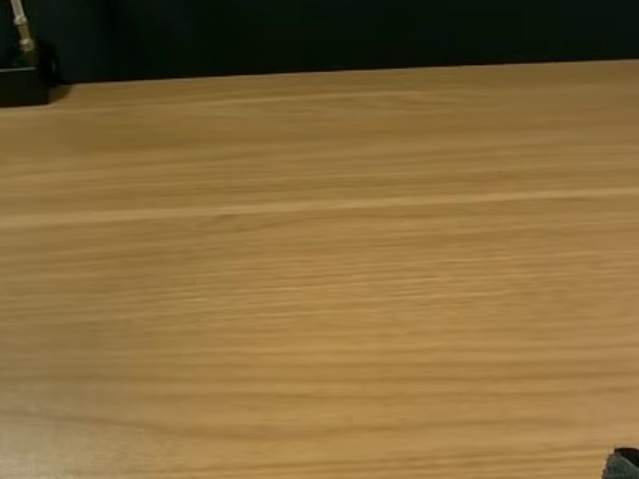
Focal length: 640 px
1. which is deeper pixel (308, 362) or pixel (241, 177)
pixel (241, 177)
2. What is the range offset of pixel (541, 56) behind pixel (376, 412)?
approximately 41.7 centimeters
3. Would you say pixel (512, 165) or pixel (456, 402) is farther from the camera?
pixel (512, 165)
4. Could you estimate how far pixel (528, 391) is from the camera?
approximately 29.0 centimeters
5. I'm wondering how far pixel (456, 402) is from pixel (241, 177).
approximately 23.3 centimeters
